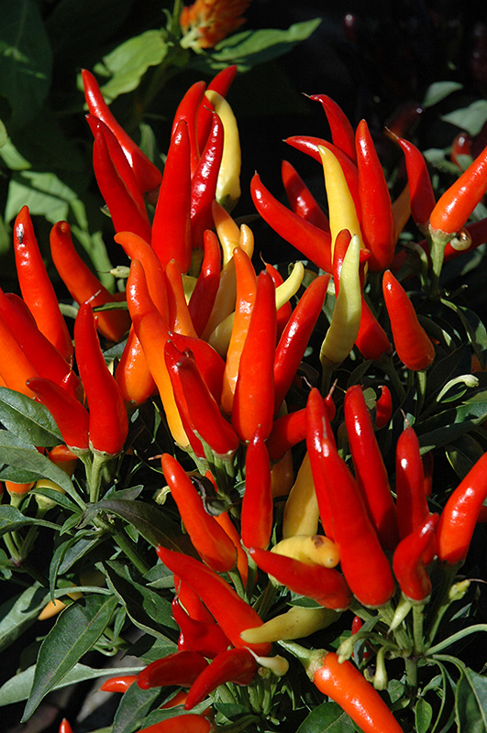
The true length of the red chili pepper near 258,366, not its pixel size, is 4.9 cm.
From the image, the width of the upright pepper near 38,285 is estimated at 1.0 cm.
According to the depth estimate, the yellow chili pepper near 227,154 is 40.6 cm from the camera.
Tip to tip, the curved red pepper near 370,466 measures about 4.6 cm.
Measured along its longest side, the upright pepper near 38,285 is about 5.0 cm.
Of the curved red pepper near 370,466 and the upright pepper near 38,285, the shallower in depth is the curved red pepper.
